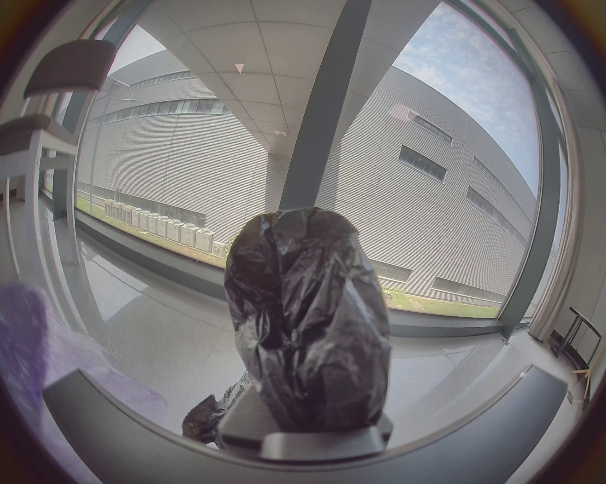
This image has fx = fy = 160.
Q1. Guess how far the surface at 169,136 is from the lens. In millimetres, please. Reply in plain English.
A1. The depth of the surface at 169,136 is 402 millimetres.

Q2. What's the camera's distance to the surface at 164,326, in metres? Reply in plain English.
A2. The distance between the lens and the surface at 164,326 is 0.303 metres.

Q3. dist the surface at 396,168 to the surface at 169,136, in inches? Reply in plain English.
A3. Measured in 3D, the distance from the surface at 396,168 to the surface at 169,136 is 29.6 inches.

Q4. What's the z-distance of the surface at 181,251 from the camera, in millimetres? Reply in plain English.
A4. The surface at 181,251 is at a depth of 514 millimetres.

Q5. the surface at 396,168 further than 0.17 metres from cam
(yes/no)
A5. yes

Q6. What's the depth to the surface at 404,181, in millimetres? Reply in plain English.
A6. The camera sees the surface at 404,181 at a depth of 432 millimetres.

